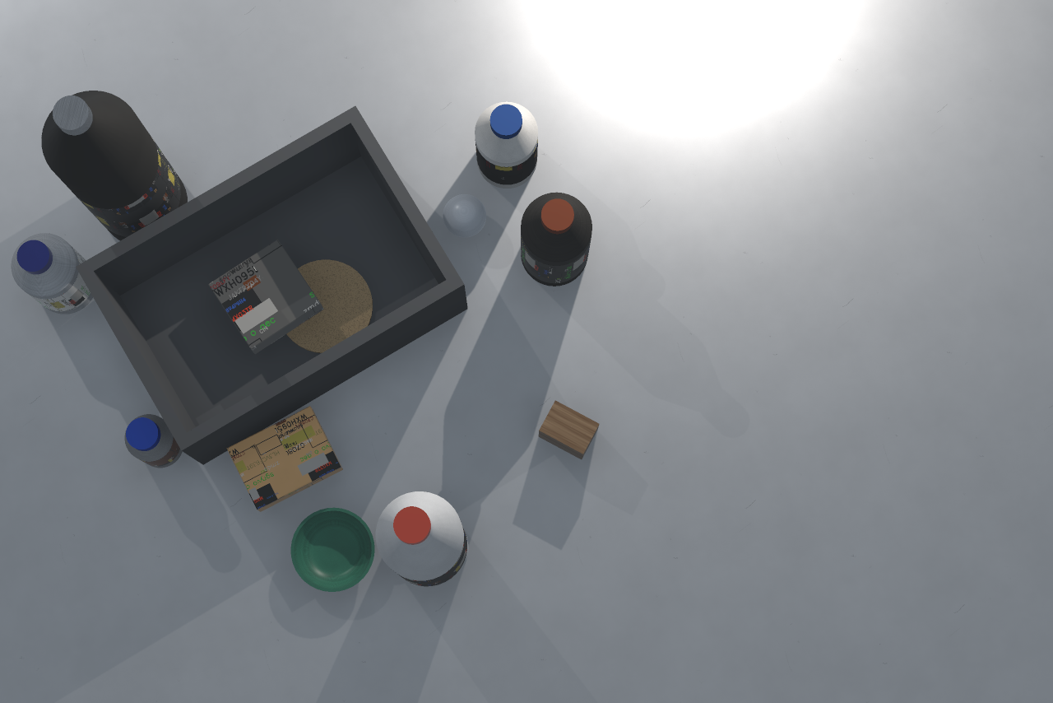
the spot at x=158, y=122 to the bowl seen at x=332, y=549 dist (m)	0.46
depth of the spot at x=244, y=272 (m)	1.83
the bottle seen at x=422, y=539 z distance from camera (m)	1.53
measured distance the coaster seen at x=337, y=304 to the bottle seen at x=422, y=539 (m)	0.40
